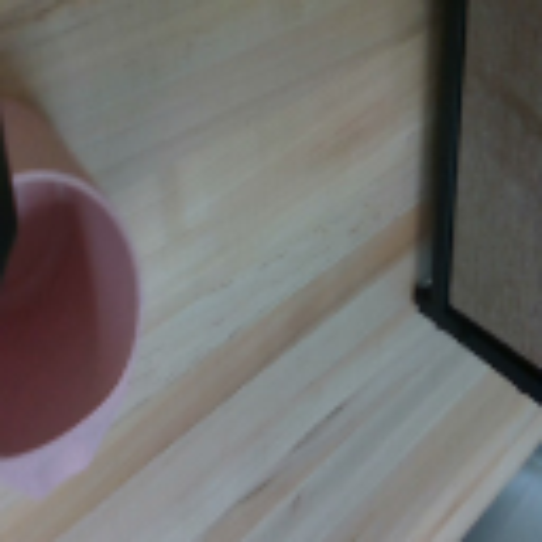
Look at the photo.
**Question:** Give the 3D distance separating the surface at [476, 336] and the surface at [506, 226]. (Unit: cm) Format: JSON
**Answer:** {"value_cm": 8.0}

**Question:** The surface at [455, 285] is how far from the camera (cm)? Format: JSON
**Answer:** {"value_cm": 43.6}

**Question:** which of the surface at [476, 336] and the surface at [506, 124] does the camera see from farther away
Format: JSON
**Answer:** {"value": "surface at [476, 336]"}

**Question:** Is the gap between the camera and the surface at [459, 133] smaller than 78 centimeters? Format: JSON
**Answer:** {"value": true}

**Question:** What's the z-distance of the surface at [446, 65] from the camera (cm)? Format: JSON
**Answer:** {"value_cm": 38.6}

